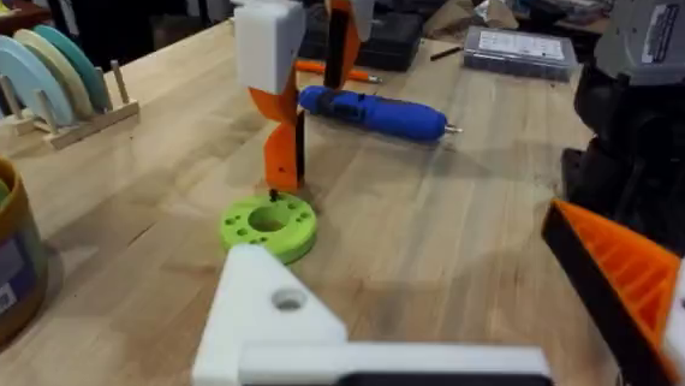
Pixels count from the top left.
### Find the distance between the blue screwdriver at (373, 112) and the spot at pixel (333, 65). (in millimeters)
172

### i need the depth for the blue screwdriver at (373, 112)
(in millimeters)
565

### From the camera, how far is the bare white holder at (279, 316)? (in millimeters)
127

